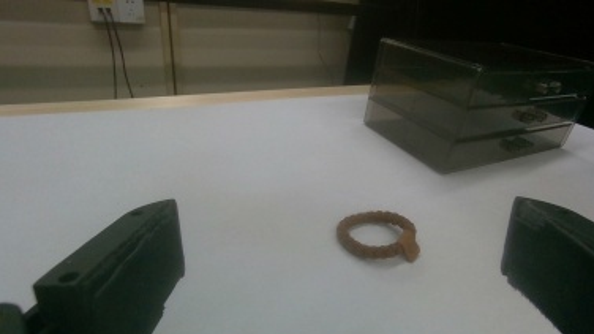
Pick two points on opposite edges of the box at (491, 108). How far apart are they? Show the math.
True size ≈ 26.2 cm
Edges: (369, 103), (580, 112)
Size in pixels = sqrt((580 - 369)^2 + (112 - 103)^2) = 211 px
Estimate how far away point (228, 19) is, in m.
1.358
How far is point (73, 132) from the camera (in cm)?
32.1
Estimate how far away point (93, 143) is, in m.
0.309
